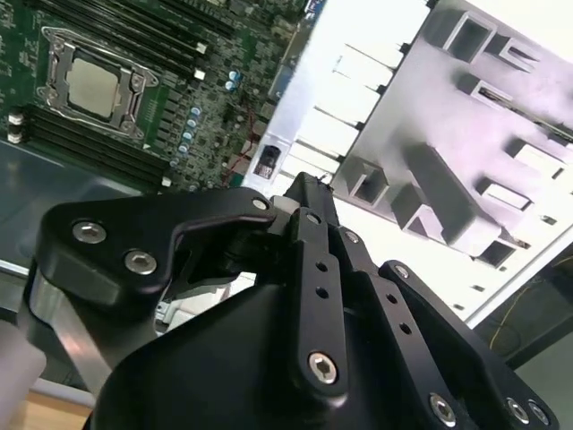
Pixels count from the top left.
**Tell me the distance between the camera and the spot at column 380, row 258. Answer in centimetres. Just the number.**
44

**For this image, determine the depth of the spot at column 445, row 74. Answer in centimetres. Just the number.**
32

**Distance from camera to the spot at column 124, row 92: does it exceed 50 cm? (Y/N)**
N

**The spot at column 488, row 201 and the spot at column 416, row 30: which is further from the camera?**
spot at column 488, row 201

**Give the depth of the spot at column 423, row 132 relative to the camera. Answer in centimetres. Just the number.**
35

**Please give distance of the spot at column 445, row 74 from the spot at column 488, row 201. Answer in centimetres. Just the number.**
15

**Depth estimate for the spot at column 99, row 354, please. Answer in centimetres. Just the number.**
6

